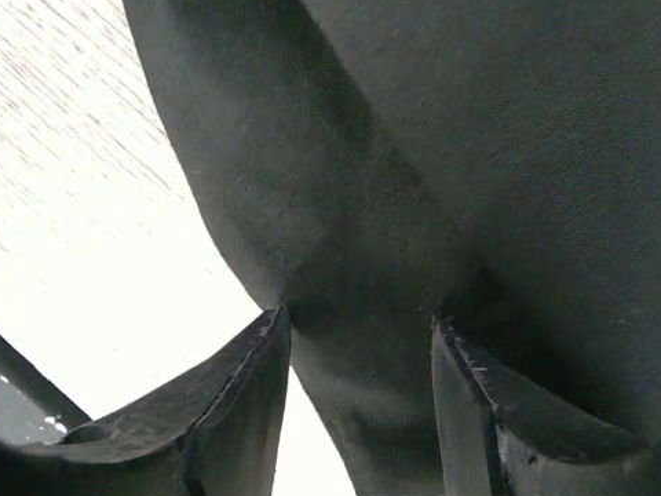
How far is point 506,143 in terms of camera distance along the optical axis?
117 mm

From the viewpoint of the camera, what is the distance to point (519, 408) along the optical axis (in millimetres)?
84

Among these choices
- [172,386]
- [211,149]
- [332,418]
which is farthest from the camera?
[332,418]

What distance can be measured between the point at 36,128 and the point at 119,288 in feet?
0.18

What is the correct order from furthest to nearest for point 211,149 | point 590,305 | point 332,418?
1. point 332,418
2. point 211,149
3. point 590,305

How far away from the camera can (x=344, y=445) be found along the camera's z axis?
0.17 m

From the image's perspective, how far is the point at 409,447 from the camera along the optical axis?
159 mm

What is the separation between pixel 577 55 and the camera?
108 millimetres

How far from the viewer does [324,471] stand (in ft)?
0.63

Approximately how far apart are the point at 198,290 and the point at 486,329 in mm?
90

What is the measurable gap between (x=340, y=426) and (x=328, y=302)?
0.130ft

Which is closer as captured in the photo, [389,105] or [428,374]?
[389,105]

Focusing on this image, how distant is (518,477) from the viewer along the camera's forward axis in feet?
0.20

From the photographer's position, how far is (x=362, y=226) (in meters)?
0.14

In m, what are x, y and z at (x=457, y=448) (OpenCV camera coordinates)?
(0.022, 0.035, 0.102)

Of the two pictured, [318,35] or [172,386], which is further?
[318,35]

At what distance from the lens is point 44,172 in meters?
0.19

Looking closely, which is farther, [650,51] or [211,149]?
[211,149]

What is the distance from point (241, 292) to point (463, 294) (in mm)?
71

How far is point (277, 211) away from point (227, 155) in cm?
1.8

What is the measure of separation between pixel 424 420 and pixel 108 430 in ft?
0.32

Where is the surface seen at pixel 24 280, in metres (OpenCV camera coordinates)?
(-0.106, 0.011, 0.213)

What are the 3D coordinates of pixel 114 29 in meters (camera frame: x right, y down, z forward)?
(-0.057, -0.058, 0.163)
